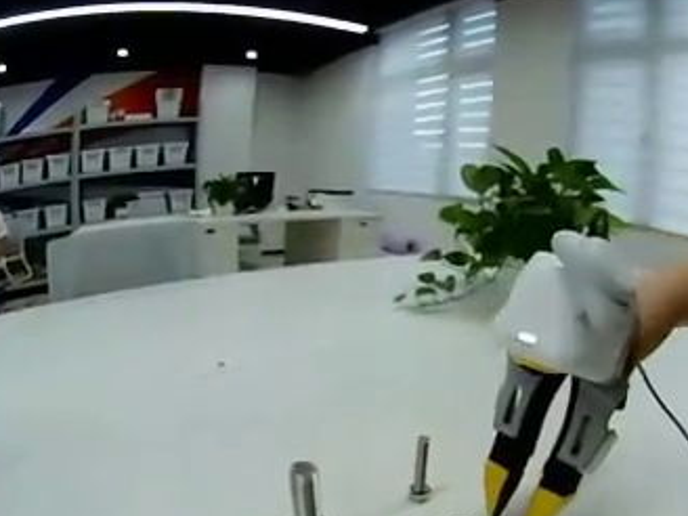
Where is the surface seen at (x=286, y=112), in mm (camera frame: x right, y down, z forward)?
(-732, -1821, 5287)

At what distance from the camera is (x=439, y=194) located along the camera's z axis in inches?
141.32

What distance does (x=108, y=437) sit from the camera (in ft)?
1.331

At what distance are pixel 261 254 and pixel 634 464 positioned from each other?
3.083 meters

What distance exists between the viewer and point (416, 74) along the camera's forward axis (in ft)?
12.489

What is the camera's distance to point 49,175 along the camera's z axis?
3643 mm

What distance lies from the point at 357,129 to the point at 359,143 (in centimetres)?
17.0

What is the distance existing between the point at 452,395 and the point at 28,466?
0.501m

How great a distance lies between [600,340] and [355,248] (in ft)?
9.794

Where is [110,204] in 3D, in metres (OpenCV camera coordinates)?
(-2.375, -0.644, 4.084)

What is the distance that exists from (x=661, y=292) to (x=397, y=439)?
29.1cm

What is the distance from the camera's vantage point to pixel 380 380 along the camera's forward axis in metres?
0.558

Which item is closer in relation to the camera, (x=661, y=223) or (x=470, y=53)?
(x=661, y=223)

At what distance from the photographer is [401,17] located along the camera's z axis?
3904mm

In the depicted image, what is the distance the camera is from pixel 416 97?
380.5 centimetres

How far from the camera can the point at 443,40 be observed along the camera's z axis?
351.4 centimetres

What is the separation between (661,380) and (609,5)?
2.748 m

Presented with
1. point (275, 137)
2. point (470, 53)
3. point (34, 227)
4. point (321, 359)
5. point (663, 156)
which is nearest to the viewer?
point (321, 359)

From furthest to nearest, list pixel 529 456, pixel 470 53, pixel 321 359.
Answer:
pixel 470 53 > pixel 321 359 > pixel 529 456

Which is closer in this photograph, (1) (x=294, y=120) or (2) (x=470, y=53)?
(2) (x=470, y=53)

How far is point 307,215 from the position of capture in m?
3.020

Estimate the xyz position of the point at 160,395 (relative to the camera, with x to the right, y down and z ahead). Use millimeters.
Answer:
(-235, 161, 505)

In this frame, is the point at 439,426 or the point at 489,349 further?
the point at 489,349
